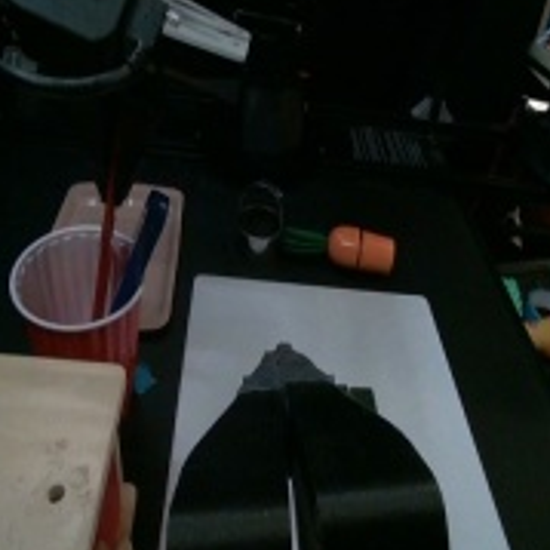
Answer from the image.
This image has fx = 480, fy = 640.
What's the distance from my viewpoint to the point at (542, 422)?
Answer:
approximately 48.5 cm
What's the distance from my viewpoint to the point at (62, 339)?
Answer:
approximately 33.2 cm
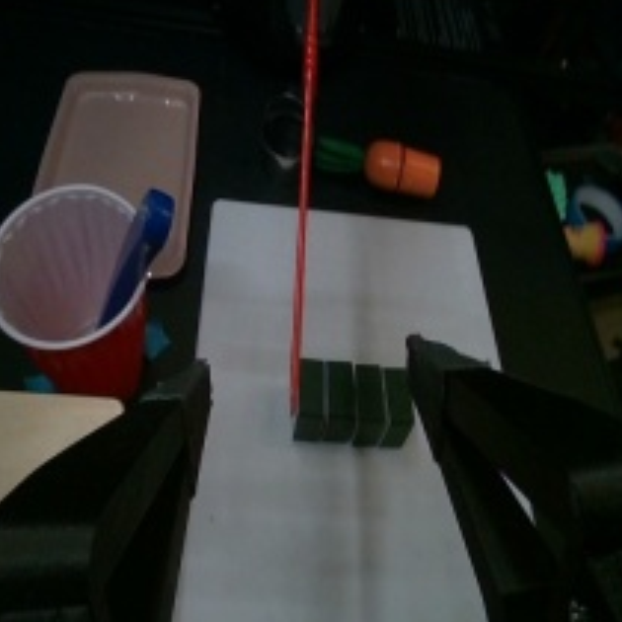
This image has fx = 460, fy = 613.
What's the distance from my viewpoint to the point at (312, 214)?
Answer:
approximately 50.1 cm
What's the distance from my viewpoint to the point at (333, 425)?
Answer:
approximately 36.8 cm
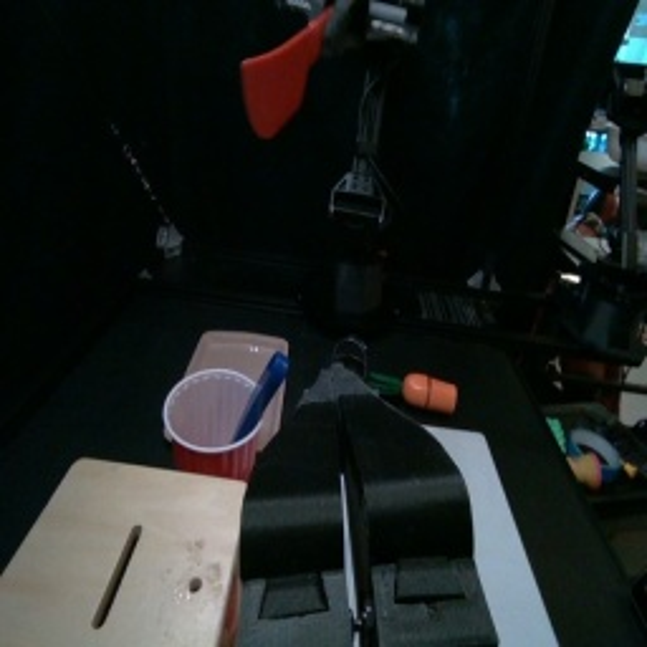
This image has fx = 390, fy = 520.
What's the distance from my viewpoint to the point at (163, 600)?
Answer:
approximately 24.4 cm
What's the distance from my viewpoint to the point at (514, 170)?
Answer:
approximately 77.9 cm
